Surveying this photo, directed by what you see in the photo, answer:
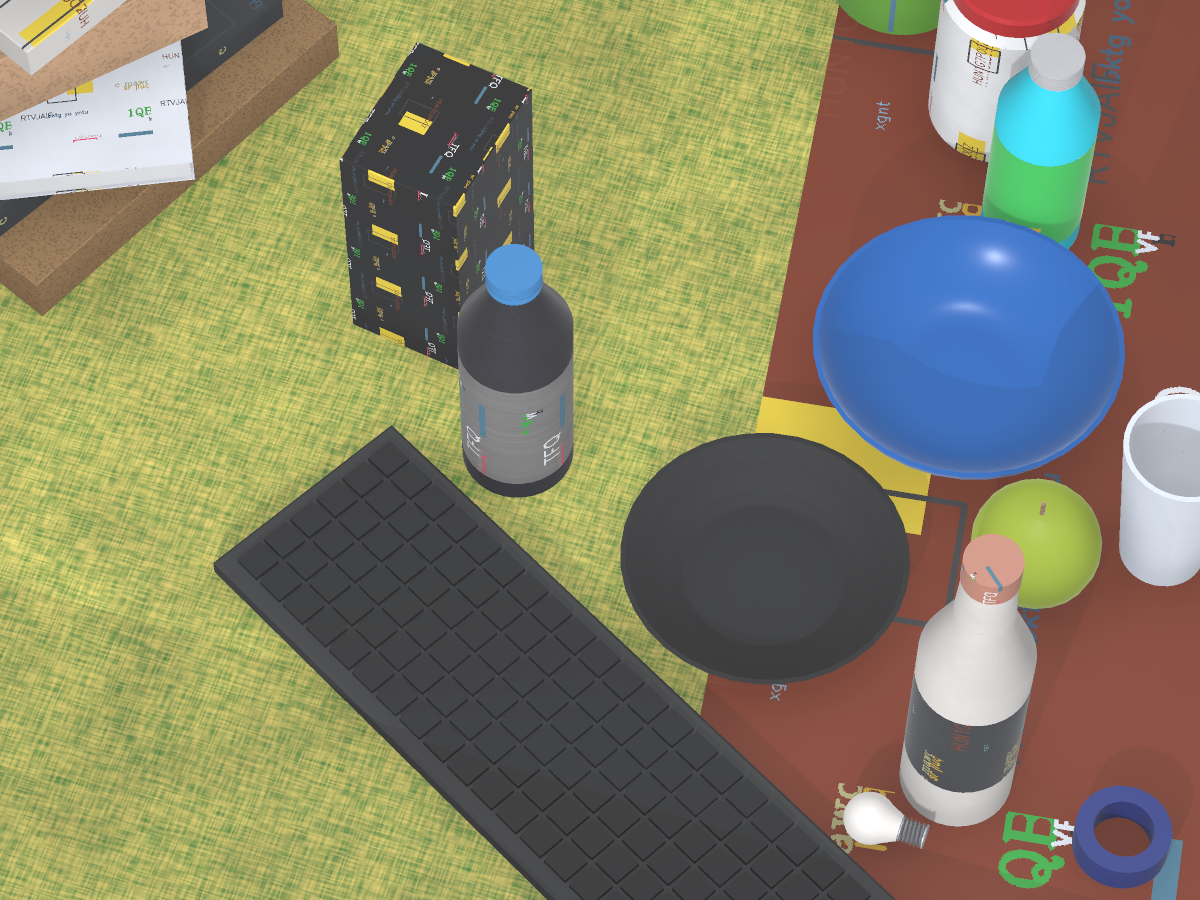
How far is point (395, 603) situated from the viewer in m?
2.21

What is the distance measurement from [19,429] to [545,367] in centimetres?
32.4

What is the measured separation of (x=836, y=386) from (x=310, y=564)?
30.9 centimetres

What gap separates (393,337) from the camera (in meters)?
2.31

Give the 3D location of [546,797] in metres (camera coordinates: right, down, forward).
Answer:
(-0.028, 0.183, 2.145)

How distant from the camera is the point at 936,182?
237.2 centimetres

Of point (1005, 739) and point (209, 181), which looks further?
point (209, 181)

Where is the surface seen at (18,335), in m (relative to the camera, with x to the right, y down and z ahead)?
(-0.330, -0.065, 2.314)

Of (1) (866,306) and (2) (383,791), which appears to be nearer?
(2) (383,791)

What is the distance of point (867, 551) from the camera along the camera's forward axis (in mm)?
2230

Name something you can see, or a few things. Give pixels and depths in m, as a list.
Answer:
- bulb (880, 822): 2.130 m
- plate (765, 558): 2.236 m

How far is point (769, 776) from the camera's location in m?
2.17

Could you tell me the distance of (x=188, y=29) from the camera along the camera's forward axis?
2.33 meters

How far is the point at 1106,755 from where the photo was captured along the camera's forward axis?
85.76 inches

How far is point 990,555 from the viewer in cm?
197.6

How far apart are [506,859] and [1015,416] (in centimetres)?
39.3

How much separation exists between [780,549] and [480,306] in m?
0.23
